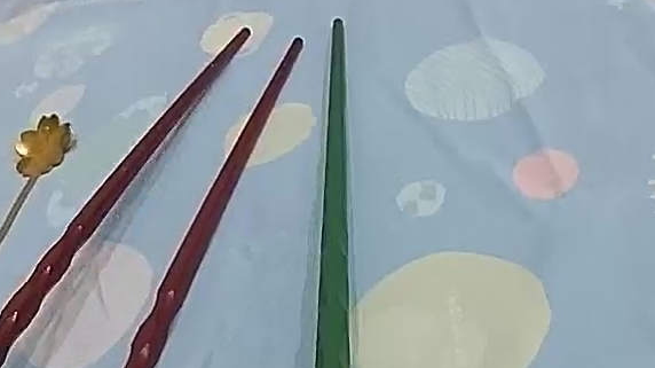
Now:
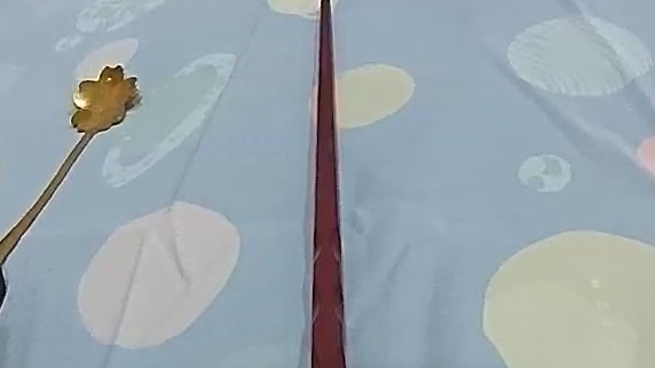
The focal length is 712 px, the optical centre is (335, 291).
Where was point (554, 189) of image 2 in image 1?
[428, 213]
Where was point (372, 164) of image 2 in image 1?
[270, 198]
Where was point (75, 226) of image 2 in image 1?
[20, 265]
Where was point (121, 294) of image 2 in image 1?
[54, 325]
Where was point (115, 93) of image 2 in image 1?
[52, 140]
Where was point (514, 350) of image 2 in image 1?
[371, 365]
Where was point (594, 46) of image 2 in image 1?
[489, 69]
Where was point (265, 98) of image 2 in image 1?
[187, 138]
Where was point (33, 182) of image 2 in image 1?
out of view
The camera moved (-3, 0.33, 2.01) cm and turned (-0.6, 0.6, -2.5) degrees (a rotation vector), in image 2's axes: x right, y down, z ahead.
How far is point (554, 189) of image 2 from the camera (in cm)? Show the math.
Match in image 1: (428, 213)
Lens distortion: too large to triangulate
Depth by eye: about 16.6 cm
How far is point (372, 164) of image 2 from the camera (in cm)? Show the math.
Match in image 1: (270, 198)
Lens distortion: small
Corrected for the turn = (270, 198) rotated by (0.6, -0.6, 2.5) degrees = (267, 187)
Disparity in x = 267 - 372 = -105 px
Pixels from centre = 267 - 335 = -68 px
Depth = (focal length * move right - pixels from centre * move ahead) / disparity = (712 * (-3) - (-68) * 2.01) / (-105) = (-2136 - (-136.68)) / (-105) = -1999.32 / (-105) = 19.0 cm
